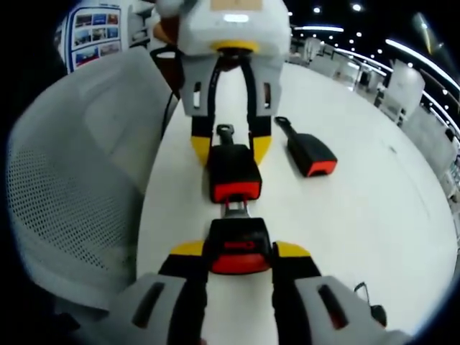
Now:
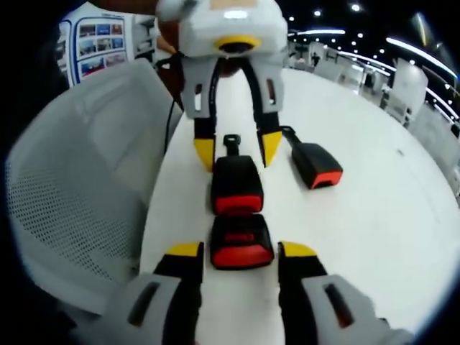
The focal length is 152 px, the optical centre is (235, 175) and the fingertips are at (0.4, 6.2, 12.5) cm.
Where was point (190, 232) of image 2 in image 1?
[187, 224]
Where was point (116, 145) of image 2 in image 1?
[113, 134]
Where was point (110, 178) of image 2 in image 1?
[105, 165]
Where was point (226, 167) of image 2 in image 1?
[222, 155]
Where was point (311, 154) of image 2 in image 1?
[306, 144]
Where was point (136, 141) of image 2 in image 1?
[132, 128]
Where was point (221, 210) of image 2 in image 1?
[218, 197]
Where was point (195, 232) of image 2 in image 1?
[192, 224]
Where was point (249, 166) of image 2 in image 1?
[245, 154]
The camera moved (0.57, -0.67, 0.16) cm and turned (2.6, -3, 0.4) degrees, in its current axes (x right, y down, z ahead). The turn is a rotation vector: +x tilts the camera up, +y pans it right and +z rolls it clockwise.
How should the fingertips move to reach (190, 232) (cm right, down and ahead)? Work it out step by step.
Match in image 1: (187, 224)
Lens distortion: small
Without the rotation = (187, 224) rotated by (-2.6, 3, -0.4) degrees = (195, 231)
Disparity in x = 195 - 190 = 5 px, too small to triangulate
Depth ≈ 14.4 cm
Right of the camera ≈ -4.7 cm
Down from the camera ≈ 5.9 cm
Offset = (right, down, depth) - fingertips = (-4.7, 5.9, 14.4) - (0.4, 6.2, 12.5) = (-5.1, -0.3, 1.9) cm
If I closed now, would that point be between the fingertips? no
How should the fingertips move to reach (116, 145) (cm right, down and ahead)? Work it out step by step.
Match in image 1: (113, 134)
Lens distortion: too large to triangulate
Depth ≈ 15.1 cm
Right of the camera ≈ -15.7 cm
Down from the camera ≈ -3.9 cm
Offset = (right, down, depth) - fingertips = (-15.7, -3.9, 15.1) - (0.4, 6.2, 12.5) = (-16.1, -10.1, 2.6) cm
If I closed now, would that point be between the fingertips? no
